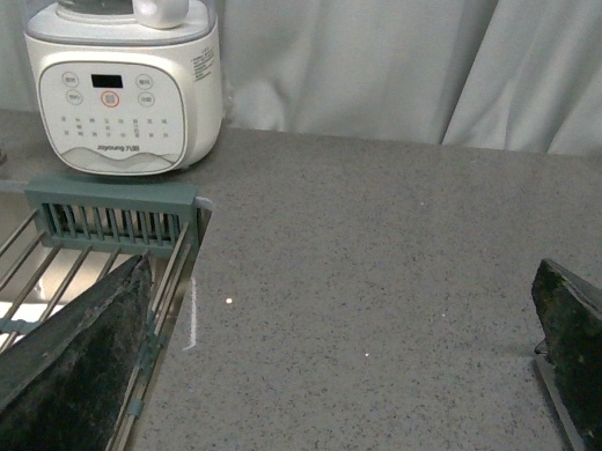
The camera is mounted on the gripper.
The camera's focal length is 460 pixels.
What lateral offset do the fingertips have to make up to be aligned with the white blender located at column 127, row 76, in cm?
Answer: 17.6 cm left
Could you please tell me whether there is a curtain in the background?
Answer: Yes, there is a pale curtain in the background.
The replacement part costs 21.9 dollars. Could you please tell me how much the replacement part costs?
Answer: 21.9 dollars
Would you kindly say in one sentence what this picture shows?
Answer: It shows a mostly clear grey speckled surface with a white appliance and a green-ended rack on the left, seen between dark gripper fingers.
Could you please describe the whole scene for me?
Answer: A grey speckled surface fills most of the view, with a white appliance with a control panel standing at the back left and a pale curtain behind it. A rack with thin rods and a green slotted end piece sits on the left. Dark gripper fingers show at the lower left and right edges.
